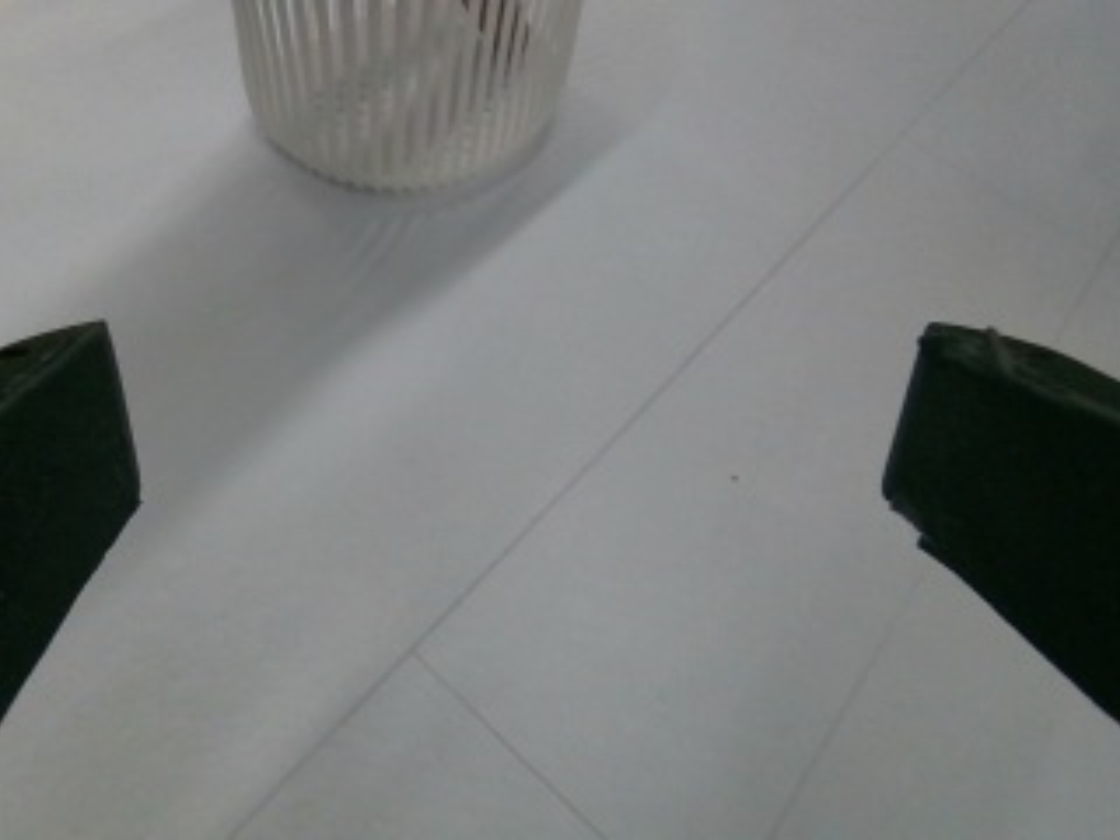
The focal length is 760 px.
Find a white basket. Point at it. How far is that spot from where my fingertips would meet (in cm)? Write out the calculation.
Where the fingertips would meet: pixel (495, 387), depth ≈ 10.8 cm
White basket: pixel (407, 89), depth ≈ 23.8 cm
Forward = object depth - fingertip depth = 23.8 - 10.8 = 13.0 cm
Right of the fingertips ≈ -2.2 cm
Down from the fingertips ≈ -9.9 cm
Straight-line distance = √(forward² + right² + down²) = √(13.0² + (-2.2)² + (-9.9)²) = 16.5 cm
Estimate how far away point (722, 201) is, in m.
0.292
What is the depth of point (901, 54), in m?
0.359
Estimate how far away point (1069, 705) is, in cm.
20.6
